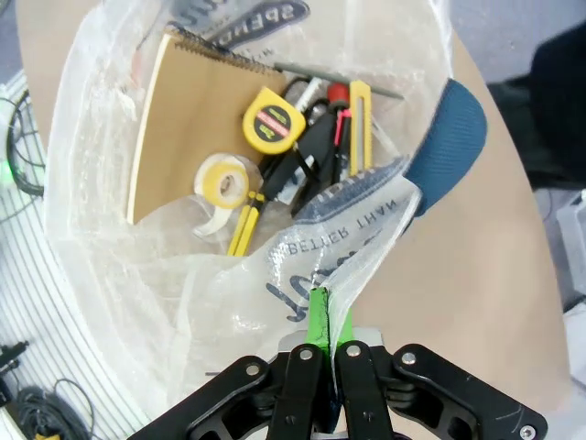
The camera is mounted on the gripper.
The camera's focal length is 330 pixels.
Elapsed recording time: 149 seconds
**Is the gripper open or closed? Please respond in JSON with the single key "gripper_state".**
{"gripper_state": "closed"}

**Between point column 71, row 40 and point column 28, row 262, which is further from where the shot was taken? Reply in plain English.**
Depth comparison of point column 28, row 262 and point column 71, row 40: the farther is point column 28, row 262.

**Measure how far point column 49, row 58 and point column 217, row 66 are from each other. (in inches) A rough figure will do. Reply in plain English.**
As the crow flies, point column 49, row 58 to point column 217, row 66 is 14 inches.

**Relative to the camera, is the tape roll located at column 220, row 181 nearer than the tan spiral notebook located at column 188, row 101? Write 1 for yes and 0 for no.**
0

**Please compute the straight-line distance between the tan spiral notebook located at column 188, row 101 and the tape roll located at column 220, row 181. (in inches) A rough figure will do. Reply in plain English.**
The actual distance between the tan spiral notebook located at column 188, row 101 and the tape roll located at column 220, row 181 is close to 4 inches.

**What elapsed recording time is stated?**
The stated elapsed recording time is 149 seconds.

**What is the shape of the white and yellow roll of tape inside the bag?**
The roll of tape is round, with a ring-like form.

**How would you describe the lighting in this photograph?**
The scene is brightly lit, with some pale areas appearing washed out.

